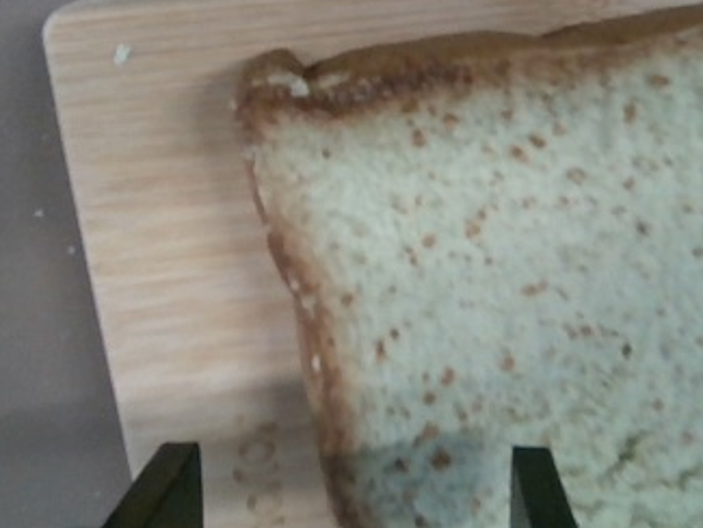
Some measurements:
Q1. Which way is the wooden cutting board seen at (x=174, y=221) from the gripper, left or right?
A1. Left.

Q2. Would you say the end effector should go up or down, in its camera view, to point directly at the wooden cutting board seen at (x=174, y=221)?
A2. Needs to go up.

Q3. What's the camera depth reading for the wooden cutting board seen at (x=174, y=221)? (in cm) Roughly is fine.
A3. 16 centimeters from the camera.

